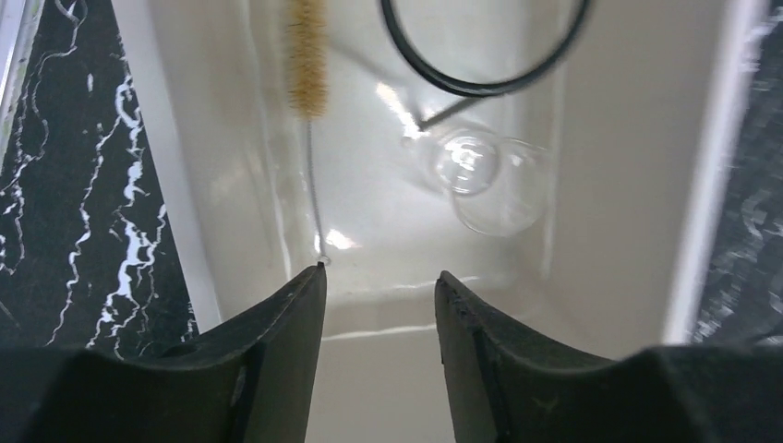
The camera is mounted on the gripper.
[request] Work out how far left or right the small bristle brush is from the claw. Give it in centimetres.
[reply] left by 4.7
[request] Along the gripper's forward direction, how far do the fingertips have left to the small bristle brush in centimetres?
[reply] 15.5
